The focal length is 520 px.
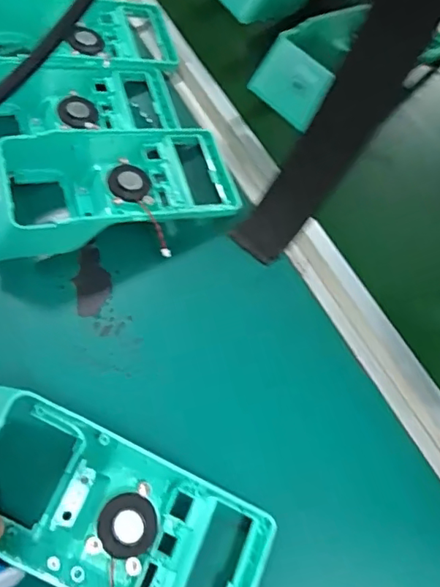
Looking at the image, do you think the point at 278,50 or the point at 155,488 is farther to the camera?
the point at 278,50

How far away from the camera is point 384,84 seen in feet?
0.579

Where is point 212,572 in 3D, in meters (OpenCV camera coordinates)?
(-0.007, 0.161, 0.306)

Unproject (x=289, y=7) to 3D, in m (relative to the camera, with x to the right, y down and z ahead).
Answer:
(0.061, -0.265, 0.485)

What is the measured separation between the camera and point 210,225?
397 mm

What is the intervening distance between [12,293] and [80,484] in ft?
0.477

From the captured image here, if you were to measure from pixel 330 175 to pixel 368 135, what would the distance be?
0.022 m

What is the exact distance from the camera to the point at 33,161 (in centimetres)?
38.3

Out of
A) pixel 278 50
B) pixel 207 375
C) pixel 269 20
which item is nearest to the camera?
pixel 207 375

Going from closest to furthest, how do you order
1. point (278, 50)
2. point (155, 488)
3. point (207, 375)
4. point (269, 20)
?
point (155, 488)
point (207, 375)
point (278, 50)
point (269, 20)

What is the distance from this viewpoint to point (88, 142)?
38.0cm

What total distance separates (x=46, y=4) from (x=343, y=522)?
1.531ft

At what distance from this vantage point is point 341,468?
34.0 centimetres

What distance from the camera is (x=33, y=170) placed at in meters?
0.389

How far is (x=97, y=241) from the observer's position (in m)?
0.387

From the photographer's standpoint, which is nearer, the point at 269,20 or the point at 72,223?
the point at 72,223

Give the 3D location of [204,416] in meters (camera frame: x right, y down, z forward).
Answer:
(-0.013, 0.082, 0.348)

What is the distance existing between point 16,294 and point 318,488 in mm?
244

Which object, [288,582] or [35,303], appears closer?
[288,582]

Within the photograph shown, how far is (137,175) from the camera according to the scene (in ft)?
1.272

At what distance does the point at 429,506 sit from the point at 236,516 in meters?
0.117

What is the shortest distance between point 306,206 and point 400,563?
0.230 m

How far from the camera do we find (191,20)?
1.586 feet
